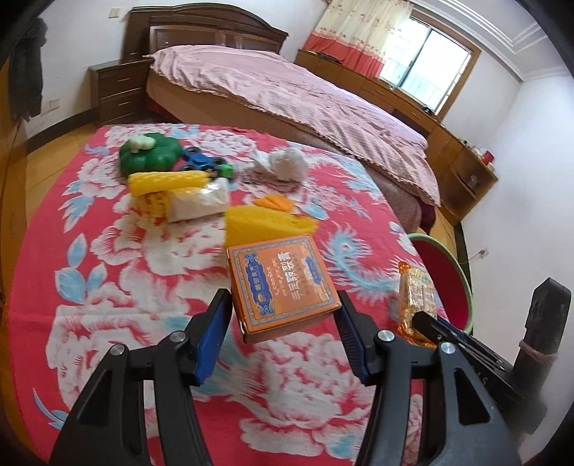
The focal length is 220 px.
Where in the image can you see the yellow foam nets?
[265,225]

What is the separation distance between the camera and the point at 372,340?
0.252 feet

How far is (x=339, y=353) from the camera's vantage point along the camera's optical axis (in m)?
0.18

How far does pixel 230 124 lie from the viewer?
3.086ft

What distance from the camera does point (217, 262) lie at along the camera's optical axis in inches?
7.94

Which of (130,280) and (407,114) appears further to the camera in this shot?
(407,114)

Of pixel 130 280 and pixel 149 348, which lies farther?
pixel 130 280

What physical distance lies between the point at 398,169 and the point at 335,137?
0.896ft

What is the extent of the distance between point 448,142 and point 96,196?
10.326ft

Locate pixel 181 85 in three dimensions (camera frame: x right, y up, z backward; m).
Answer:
(-0.593, 0.874, -0.942)

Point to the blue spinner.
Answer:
[201,165]

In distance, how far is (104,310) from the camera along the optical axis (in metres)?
0.13

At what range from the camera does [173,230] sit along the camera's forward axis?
205mm

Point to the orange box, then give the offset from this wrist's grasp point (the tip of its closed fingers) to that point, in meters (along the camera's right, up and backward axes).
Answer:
[282,281], offset (-0.001, 0.013, 0.024)

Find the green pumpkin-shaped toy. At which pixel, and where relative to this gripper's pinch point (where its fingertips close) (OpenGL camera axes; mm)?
(150,155), offset (-167, 137, -95)

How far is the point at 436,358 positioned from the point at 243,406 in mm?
137

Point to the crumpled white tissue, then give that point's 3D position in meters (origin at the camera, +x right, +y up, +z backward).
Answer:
[287,165], at (0.004, 0.098, -0.290)

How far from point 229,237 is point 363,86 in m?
3.25

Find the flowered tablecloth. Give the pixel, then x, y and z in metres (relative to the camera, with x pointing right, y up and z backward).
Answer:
[107,272], at (-0.161, -0.032, -0.151)

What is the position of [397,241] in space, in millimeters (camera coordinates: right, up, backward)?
(183, -6, -326)

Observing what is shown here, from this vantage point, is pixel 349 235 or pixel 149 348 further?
pixel 349 235

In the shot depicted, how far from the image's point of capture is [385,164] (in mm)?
739

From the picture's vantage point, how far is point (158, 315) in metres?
0.15
